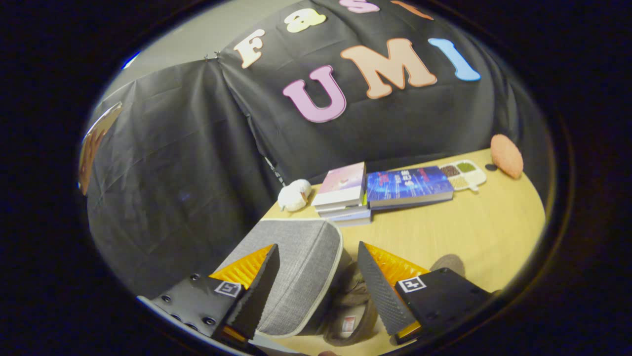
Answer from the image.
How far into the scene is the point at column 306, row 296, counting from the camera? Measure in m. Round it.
The depth is 0.18 m.

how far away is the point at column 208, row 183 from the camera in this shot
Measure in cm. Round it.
Looks like 70 cm.

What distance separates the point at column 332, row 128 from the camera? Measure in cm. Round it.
Depth: 75 cm.

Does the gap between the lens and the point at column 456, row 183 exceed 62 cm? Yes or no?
no

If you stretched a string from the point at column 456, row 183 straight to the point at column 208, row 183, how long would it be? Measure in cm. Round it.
My estimate is 106 cm.

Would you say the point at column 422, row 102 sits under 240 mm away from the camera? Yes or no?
no

